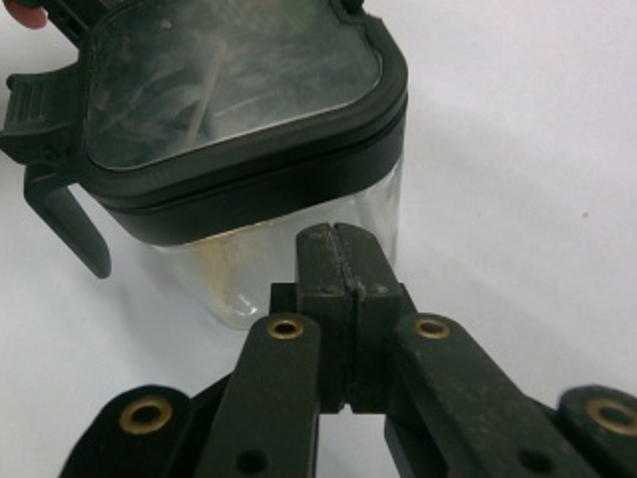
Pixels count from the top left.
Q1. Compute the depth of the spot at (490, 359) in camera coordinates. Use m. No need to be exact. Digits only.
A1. 0.06

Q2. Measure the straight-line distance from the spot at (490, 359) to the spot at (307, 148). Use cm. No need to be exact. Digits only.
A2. 5

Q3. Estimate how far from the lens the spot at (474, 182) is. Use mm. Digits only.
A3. 177

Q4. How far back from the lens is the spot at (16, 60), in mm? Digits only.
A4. 268

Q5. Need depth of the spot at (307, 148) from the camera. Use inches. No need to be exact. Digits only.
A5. 3

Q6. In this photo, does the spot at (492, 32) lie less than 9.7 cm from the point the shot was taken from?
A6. no

